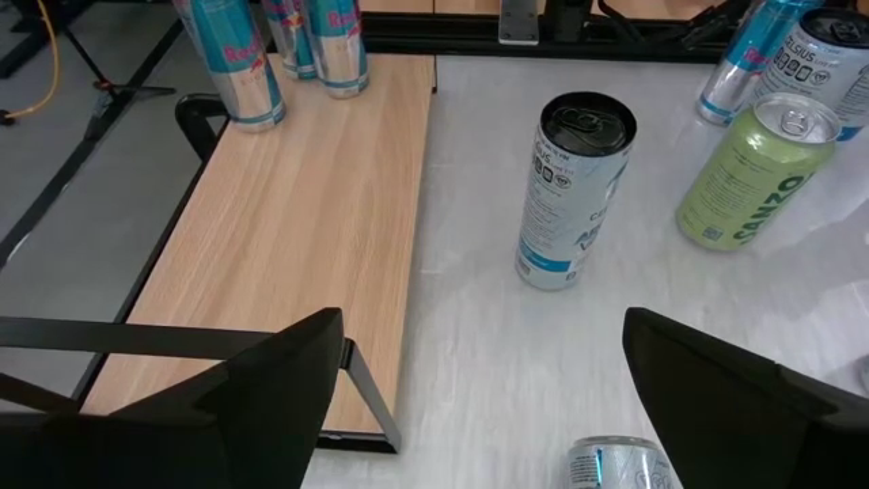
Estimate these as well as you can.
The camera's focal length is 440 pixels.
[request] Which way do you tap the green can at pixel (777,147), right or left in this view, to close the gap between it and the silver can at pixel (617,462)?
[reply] Left
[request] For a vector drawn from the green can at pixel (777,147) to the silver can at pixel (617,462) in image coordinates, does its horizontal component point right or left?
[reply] Left
